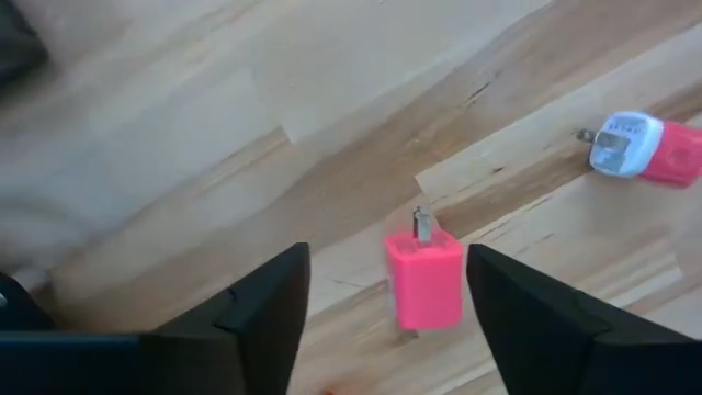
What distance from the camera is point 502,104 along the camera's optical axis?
18.5cm

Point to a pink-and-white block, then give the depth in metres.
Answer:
[643, 148], 0.161 metres

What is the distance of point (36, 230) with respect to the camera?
0.594 ft

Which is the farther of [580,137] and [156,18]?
[580,137]

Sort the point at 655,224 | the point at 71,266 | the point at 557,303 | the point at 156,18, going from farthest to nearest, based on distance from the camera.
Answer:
the point at 655,224 → the point at 71,266 → the point at 156,18 → the point at 557,303

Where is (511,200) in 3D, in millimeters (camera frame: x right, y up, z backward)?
(88, 0, -197)

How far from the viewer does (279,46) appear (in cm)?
17.1

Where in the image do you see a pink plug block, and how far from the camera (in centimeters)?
(426, 279), 16.7 centimeters

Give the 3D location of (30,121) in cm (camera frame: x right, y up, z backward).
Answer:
(-15.6, 3.8, -17.0)

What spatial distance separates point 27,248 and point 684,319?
1.261 feet

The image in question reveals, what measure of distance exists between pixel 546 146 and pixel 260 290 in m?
0.18

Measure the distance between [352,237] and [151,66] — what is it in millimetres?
130

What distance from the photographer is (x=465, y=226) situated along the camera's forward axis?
0.20 metres

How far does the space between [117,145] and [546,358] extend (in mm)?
196

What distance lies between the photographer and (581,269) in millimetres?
210

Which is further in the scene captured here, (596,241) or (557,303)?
(596,241)

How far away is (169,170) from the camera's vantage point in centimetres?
18.0

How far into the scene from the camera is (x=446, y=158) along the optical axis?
189mm

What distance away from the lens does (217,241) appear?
0.623 ft
